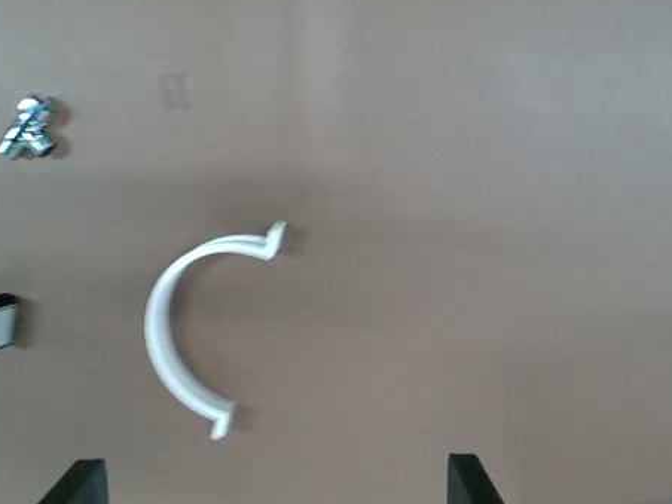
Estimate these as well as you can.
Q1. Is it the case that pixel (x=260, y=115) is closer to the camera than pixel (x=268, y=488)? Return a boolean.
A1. true

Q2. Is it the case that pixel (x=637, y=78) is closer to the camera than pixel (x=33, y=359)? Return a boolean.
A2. true

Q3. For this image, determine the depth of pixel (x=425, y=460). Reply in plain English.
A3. From where the picture was taken, pixel (x=425, y=460) is about 51.5 centimeters away.

